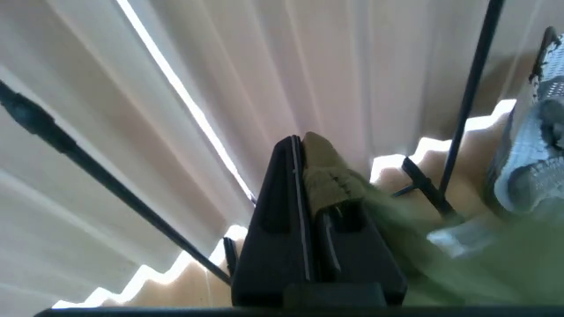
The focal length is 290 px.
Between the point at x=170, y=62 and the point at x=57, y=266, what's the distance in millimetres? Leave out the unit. 765
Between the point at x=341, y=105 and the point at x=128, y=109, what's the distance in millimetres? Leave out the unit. 530
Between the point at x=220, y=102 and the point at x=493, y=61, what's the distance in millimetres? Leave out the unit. 859
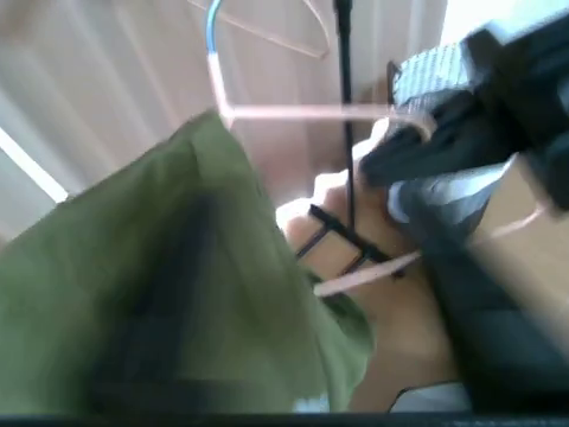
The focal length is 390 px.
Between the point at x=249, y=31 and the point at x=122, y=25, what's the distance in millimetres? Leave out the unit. 274
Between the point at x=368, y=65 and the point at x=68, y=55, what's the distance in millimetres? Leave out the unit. 886
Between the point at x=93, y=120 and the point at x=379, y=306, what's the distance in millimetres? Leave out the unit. 881
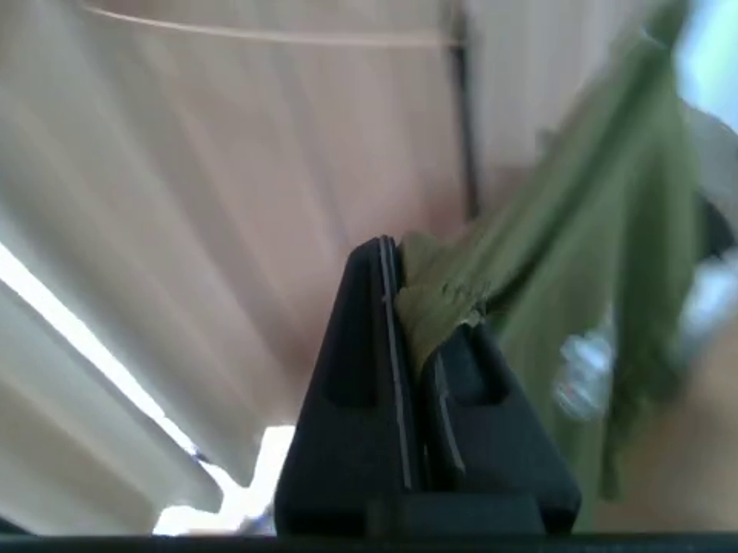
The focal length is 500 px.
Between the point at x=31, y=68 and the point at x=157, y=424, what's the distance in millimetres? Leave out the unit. 582
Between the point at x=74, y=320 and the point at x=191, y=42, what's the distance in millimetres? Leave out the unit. 386
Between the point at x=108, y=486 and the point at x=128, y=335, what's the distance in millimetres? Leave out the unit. 367
